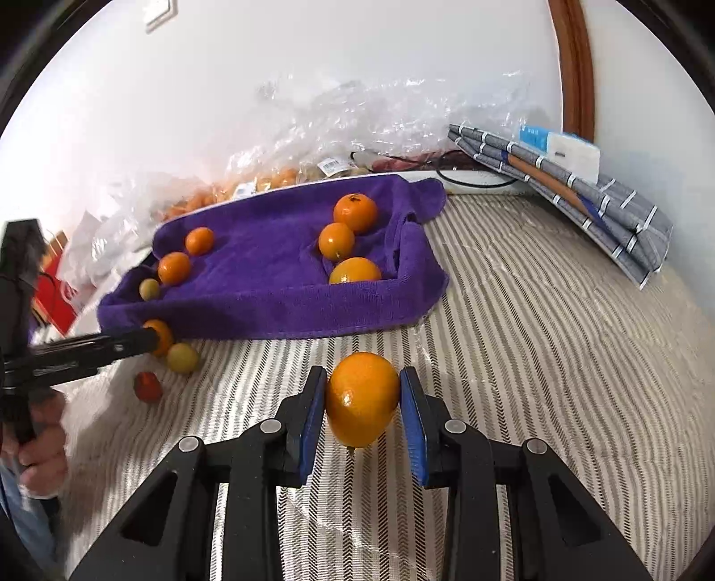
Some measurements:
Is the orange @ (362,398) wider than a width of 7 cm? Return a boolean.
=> false
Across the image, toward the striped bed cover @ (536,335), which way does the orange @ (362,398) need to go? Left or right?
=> right
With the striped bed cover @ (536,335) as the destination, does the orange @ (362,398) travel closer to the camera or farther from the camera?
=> farther
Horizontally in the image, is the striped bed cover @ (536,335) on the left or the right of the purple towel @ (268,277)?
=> right
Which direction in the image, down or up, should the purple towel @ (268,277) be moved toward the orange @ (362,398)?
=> down
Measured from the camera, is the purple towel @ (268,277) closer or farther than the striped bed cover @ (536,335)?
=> farther
